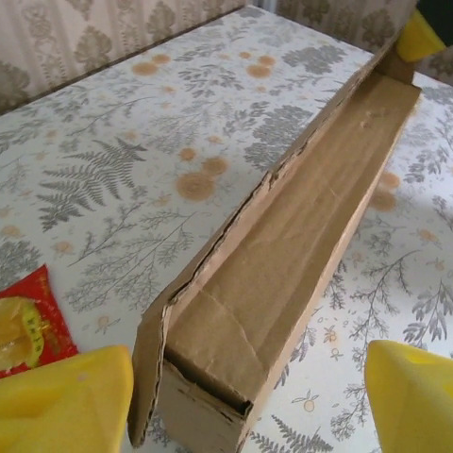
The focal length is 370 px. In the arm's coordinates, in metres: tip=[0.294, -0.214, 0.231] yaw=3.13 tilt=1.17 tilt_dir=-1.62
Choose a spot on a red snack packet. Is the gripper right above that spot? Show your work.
Red snack packet: at (13, 330)
Where the gripper would land: (235, 424)
Offset right in the image ≈ -0.171 m
Offset up in the image ≈ 0.092 m
Image right, in the arm's axes = (cos(yaw), sin(yaw)) = (cos(3.13), sin(3.13)) = (-1.000, 0.012)
Image up, in the arm's axes = (-sin(yaw), cos(yaw)) = (-0.012, -1.000)
Move = offset right × image right + offset up × image up = -0.171 × (-1.000, 0.012) + 0.092 × (-0.012, -1.000) = (0.170, -0.094) m
Goal = tip + move = (0.294, -0.214) + (0.170, -0.094) = (0.464, -0.308) m
Distance to move = √(0.170² + (-0.094)²) = 0.194 m
Lined up (within 0.02 m)? 0.194 ≥ 0.02, so no
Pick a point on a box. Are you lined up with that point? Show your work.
Box: at (216, 339)
Where the gripper would land: (235, 424)
Offset right in the image ≈ -0.009 m
Offset up in the image ≈ 0.028 m
Image right, in the arm's axes = (cos(yaw), sin(yaw)) = (cos(3.13), sin(3.13)) = (-1.000, 0.012)
Image up, in the arm's axes = (-sin(yaw), cos(yaw)) = (-0.012, -1.000)
Move = offset right × image right + offset up × image up = -0.009 × (-1.000, 0.012) + 0.028 × (-0.012, -1.000) = (0.009, -0.028) m
Goal = tip + move = (0.294, -0.214) + (0.009, -0.028) = (0.303, -0.242) m
Distance to move = √(0.009² + (-0.028)²) = 0.029 m
Lined up (within 0.02 m)? 0.029 ≥ 0.02, so no
